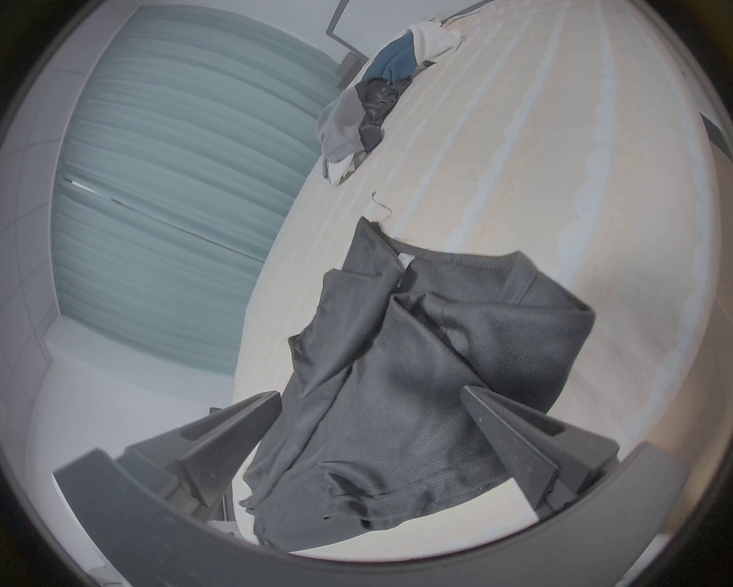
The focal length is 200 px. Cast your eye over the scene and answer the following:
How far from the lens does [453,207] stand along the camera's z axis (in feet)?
0.486

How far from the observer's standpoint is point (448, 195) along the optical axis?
15.6cm

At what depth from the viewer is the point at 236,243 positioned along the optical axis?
1.413 m

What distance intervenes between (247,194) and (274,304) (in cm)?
123.8

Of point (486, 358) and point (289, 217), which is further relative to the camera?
point (289, 217)

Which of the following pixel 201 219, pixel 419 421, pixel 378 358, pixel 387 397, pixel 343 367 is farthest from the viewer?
pixel 201 219

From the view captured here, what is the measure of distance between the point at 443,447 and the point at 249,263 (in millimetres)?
1817

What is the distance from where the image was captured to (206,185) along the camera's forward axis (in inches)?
43.35

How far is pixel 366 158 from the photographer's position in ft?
1.151

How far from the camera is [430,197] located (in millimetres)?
174

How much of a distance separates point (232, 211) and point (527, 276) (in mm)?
1755

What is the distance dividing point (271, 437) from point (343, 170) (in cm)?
52.1

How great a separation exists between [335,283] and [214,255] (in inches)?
67.66

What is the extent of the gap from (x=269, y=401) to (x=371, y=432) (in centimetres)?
8.3

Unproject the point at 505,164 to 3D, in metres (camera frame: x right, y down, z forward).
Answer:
(0.107, -0.099, 0.115)

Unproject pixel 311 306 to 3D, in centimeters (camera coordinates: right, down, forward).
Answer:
(-8.6, 2.0, 30.7)

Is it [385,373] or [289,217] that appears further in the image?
[289,217]

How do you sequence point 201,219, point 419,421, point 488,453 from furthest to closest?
point 201,219
point 419,421
point 488,453

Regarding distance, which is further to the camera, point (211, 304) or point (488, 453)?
point (211, 304)

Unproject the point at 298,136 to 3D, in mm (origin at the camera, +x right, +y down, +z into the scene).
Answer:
(-499, -1163, 1183)

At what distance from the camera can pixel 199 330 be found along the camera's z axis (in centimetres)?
165.4

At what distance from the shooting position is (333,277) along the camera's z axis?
23.8 centimetres

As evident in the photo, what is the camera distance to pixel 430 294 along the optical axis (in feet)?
0.432
